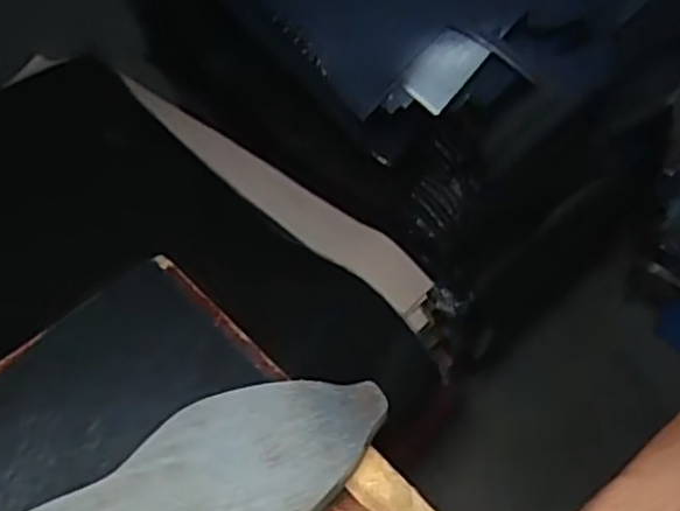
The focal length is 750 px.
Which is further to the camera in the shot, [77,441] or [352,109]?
[352,109]

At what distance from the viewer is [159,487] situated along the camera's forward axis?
537 millimetres

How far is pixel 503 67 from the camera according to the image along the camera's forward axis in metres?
0.795

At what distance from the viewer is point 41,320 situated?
1692mm

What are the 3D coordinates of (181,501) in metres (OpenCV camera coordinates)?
(-0.113, 0.175, 0.531)

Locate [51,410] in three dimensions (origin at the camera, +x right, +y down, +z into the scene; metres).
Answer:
(-0.236, 0.127, 0.616)

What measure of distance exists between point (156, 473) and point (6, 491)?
131mm

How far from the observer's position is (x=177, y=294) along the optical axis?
69.0 cm

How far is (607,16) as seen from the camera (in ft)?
2.762

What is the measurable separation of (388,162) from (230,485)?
563 mm

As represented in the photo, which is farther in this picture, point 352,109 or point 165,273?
point 352,109

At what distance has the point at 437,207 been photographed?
3.555 feet

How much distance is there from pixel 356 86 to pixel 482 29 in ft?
0.531

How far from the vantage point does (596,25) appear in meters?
0.838

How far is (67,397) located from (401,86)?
1.551 ft

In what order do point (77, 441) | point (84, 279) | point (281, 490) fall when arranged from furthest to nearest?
point (84, 279) → point (77, 441) → point (281, 490)

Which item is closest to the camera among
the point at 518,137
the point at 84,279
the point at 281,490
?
the point at 281,490

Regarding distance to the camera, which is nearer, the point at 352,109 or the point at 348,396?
the point at 348,396

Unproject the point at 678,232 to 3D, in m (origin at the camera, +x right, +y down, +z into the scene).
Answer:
(0.685, -0.046, 1.518)

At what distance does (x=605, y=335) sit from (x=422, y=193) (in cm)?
92.9

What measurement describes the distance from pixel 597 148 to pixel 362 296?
0.485 metres

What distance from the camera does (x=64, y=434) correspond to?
60.7cm

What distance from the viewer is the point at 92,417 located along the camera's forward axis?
618mm
